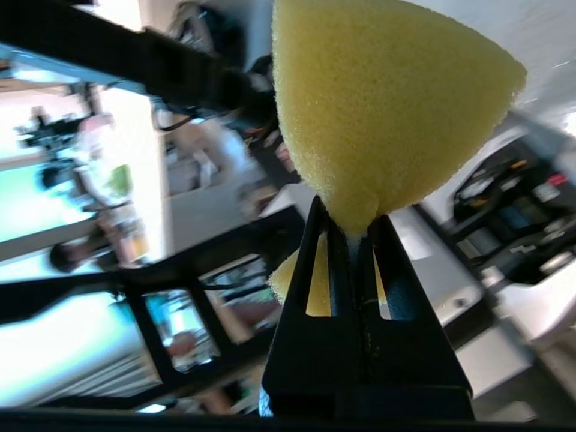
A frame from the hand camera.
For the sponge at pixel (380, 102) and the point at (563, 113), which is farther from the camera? point at (563, 113)
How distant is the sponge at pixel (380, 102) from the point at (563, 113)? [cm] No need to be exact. 31
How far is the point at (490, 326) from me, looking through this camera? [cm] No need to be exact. 43
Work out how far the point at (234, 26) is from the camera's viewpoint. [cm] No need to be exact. 216
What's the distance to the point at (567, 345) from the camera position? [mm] 1161
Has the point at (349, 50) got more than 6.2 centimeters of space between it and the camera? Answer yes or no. Yes
